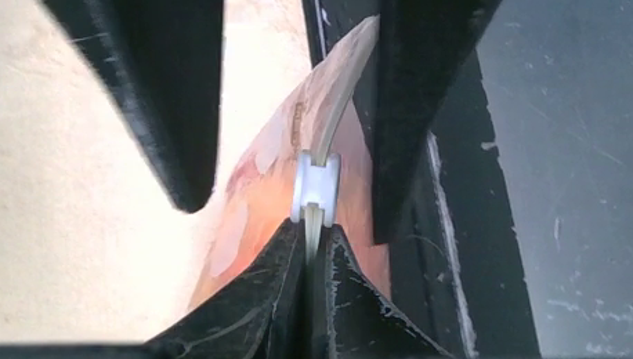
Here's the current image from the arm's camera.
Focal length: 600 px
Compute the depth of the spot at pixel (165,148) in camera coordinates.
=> About 11.8 cm.
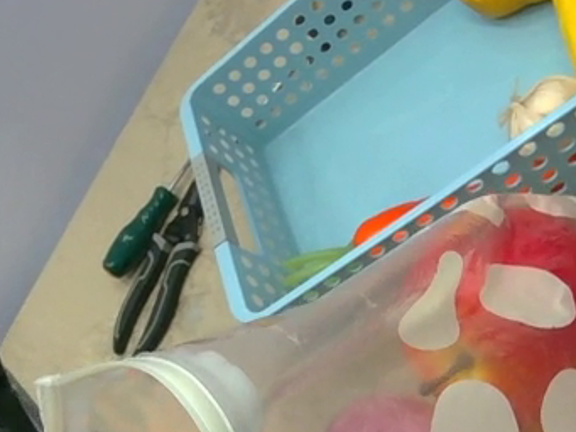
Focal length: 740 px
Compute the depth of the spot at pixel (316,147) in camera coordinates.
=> About 54.8 cm.
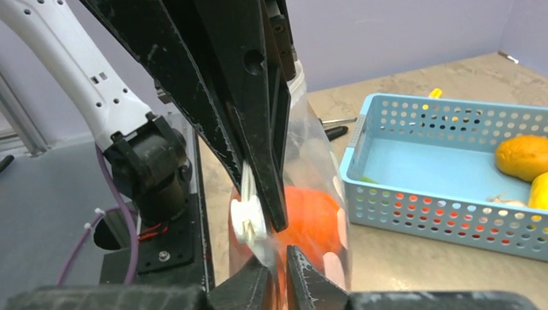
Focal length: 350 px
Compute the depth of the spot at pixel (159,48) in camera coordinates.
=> About 12.1 cm.
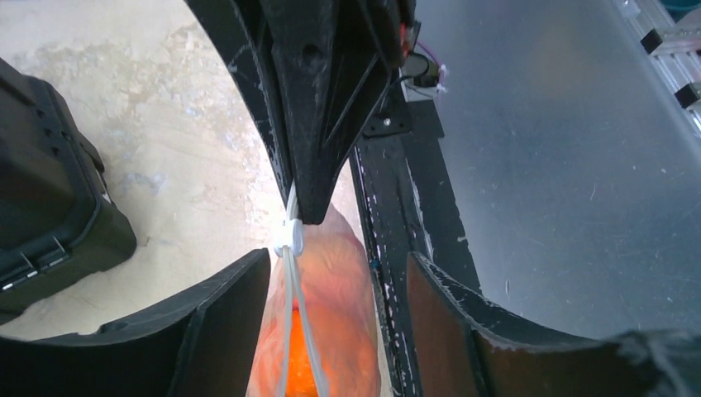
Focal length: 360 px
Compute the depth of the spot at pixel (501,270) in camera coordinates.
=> About 42.4 cm.
